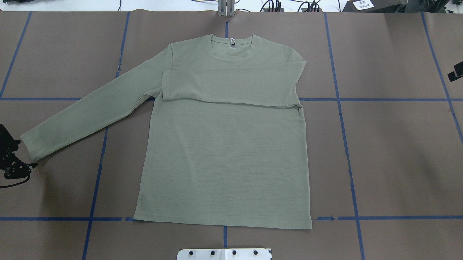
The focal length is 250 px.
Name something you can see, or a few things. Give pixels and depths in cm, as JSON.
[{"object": "aluminium frame post", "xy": [226, 8], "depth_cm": 98.9}]
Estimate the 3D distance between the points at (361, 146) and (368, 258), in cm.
33.6
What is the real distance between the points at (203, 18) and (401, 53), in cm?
78.7
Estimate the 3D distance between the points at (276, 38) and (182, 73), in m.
0.39
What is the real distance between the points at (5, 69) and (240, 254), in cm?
105.6
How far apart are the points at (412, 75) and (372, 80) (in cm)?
15.4
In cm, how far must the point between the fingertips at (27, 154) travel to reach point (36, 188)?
11.2
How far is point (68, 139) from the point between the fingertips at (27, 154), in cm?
11.9
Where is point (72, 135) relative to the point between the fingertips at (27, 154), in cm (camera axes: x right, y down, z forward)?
11.2, -5.8, 4.8
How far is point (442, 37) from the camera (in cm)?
101.5
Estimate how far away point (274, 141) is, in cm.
84.4
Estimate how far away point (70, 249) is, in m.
0.72
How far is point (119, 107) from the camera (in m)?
0.88
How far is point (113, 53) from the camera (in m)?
0.97
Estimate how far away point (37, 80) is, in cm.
92.1
